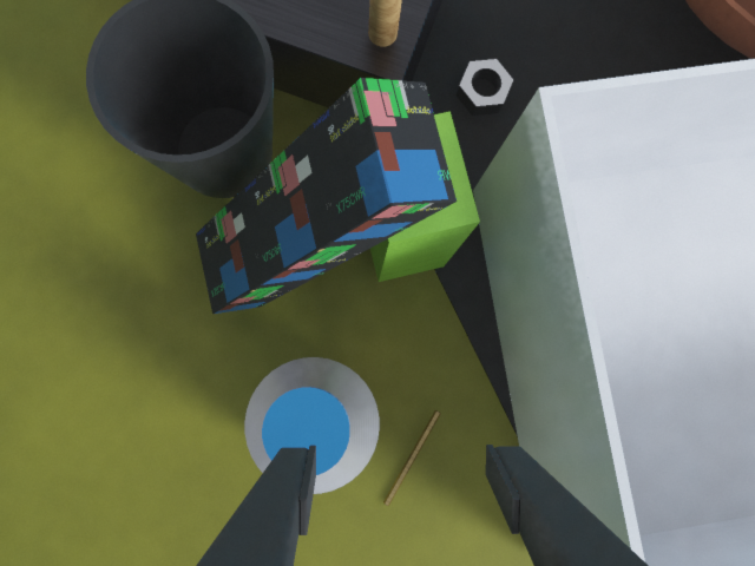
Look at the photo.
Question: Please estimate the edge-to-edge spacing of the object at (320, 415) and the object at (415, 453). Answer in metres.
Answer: 0.023

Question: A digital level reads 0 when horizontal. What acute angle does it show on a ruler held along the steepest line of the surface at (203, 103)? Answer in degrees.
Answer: 83

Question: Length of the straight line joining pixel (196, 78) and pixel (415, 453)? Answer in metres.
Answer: 0.221

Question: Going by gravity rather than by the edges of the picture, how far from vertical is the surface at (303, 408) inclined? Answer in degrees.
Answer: 90

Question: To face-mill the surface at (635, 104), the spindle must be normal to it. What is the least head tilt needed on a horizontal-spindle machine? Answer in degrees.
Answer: 0

